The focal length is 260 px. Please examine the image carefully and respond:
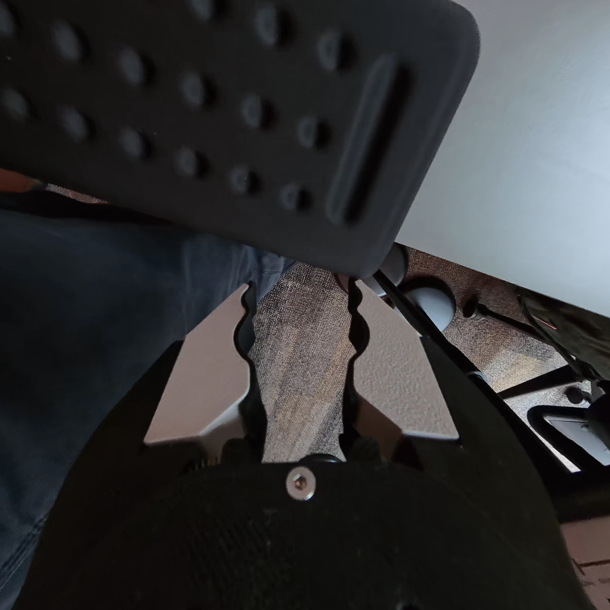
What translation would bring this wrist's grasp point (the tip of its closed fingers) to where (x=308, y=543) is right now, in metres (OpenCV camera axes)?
(0.002, 0.053, -0.110)

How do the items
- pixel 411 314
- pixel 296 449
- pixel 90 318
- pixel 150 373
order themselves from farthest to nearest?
pixel 296 449 → pixel 411 314 → pixel 90 318 → pixel 150 373

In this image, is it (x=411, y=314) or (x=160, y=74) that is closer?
(x=160, y=74)

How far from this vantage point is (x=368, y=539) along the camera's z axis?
1.69 inches

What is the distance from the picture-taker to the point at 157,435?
0.062 metres

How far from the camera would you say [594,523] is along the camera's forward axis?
0.157 m

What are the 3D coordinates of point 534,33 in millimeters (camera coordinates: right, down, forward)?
(85, -101, 95)

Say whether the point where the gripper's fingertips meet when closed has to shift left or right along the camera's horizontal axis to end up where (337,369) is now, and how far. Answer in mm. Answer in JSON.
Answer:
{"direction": "right", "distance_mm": 137}

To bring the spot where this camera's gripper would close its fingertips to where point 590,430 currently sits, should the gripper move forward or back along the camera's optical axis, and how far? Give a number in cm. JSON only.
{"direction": "forward", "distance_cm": 47.6}

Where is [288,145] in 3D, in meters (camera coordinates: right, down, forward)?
(-0.006, -0.061, 0.098)

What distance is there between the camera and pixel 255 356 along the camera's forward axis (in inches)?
41.47

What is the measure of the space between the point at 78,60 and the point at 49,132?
0.096 ft

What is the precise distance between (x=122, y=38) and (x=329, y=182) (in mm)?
83

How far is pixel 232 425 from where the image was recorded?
0.225ft

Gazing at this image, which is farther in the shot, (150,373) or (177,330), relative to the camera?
(177,330)

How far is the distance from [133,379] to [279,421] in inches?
45.32

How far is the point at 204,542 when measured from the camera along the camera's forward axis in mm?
43

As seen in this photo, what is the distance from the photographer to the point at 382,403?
0.229 ft

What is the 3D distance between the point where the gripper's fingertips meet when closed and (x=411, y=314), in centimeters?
38.0

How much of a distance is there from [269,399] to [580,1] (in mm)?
1217

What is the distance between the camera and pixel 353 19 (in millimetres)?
82

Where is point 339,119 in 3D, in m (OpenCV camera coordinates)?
(0.012, -0.068, 0.094)

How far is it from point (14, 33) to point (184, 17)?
59 millimetres

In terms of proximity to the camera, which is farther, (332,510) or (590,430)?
(590,430)

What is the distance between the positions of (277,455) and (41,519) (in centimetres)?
137.8

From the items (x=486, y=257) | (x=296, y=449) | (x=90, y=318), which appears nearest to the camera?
(x=486, y=257)

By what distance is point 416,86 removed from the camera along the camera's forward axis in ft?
0.290
